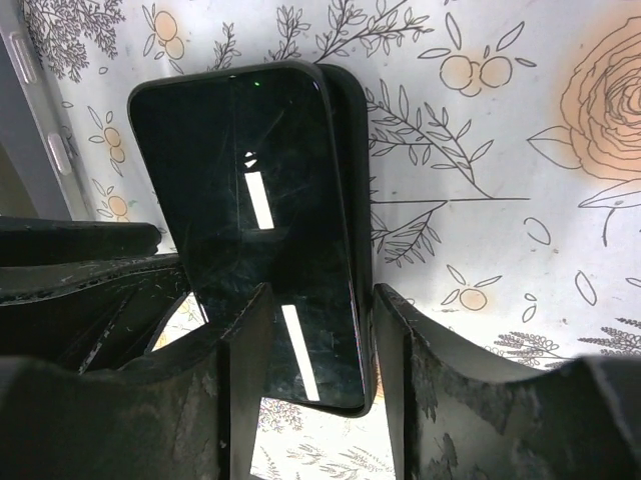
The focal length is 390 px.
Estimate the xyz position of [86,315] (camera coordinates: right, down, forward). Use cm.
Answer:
(-7.9, 2.4, 13.0)

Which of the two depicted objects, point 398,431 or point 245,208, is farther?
point 245,208

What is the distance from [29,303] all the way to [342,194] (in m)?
0.10

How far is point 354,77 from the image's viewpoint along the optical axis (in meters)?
0.12

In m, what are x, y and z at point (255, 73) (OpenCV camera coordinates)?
(-0.020, -0.051, 0.115)

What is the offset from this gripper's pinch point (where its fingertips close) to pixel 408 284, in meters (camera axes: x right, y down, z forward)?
(0.034, -0.004, 0.001)

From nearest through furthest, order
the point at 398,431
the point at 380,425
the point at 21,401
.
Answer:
1. the point at 21,401
2. the point at 398,431
3. the point at 380,425

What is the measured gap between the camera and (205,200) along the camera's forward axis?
5.66 inches

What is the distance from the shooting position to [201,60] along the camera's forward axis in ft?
0.47

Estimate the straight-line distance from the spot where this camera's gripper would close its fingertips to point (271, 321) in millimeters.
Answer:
22

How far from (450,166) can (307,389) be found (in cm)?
11.6

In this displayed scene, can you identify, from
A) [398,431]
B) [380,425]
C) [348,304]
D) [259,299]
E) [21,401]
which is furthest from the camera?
[380,425]

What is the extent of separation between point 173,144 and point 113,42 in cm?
5.9

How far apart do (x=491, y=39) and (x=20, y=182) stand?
9.06 inches

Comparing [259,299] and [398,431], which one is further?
[259,299]

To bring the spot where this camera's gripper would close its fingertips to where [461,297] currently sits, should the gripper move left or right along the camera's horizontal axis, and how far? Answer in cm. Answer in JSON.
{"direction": "right", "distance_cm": 5.2}

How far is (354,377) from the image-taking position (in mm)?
166

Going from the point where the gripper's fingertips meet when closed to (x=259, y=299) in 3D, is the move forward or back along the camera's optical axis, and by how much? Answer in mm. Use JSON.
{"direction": "back", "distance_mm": 24}

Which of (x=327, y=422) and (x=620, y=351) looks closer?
(x=620, y=351)

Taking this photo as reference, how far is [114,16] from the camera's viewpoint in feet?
0.49

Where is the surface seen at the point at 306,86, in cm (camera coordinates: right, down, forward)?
(-0.5, -4.6, 11.3)

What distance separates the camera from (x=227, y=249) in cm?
15.2

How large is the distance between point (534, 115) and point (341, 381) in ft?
0.41

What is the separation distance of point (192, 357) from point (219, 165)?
7.5 cm

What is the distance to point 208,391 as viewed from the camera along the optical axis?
0.07m

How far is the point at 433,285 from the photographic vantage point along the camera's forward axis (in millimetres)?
146

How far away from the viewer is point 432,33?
11.0 cm
